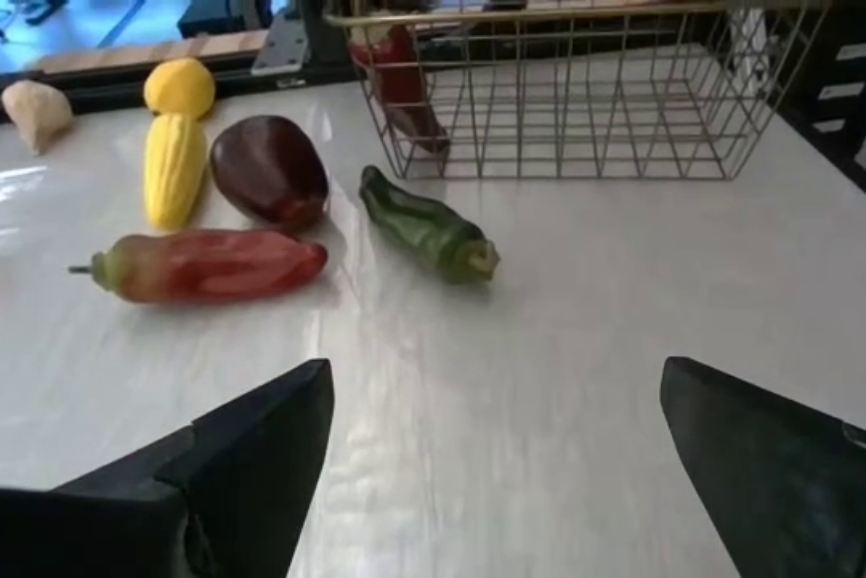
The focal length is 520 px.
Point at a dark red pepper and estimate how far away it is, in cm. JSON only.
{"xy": [382, 45], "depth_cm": 30.9}
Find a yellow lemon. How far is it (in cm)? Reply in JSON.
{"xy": [178, 85], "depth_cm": 45.0}
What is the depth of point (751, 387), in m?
0.089
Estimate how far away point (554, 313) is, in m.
0.285
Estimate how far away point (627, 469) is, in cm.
22.2
